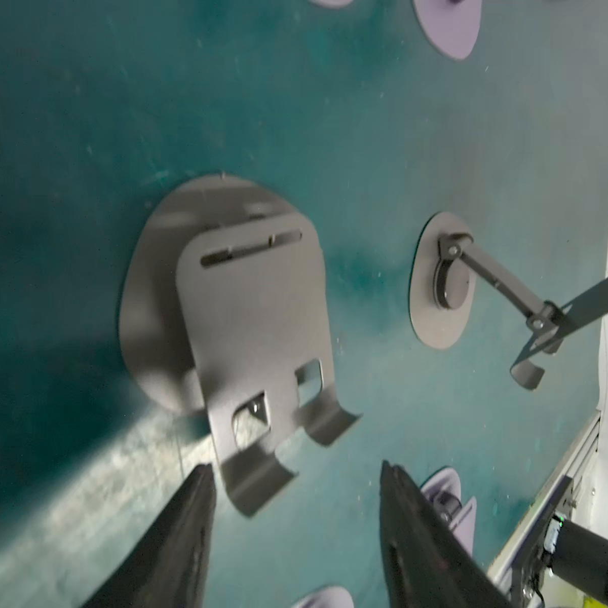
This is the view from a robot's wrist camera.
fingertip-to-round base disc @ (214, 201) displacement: left by 3 cm, up by 6 cm, forward by 6 cm
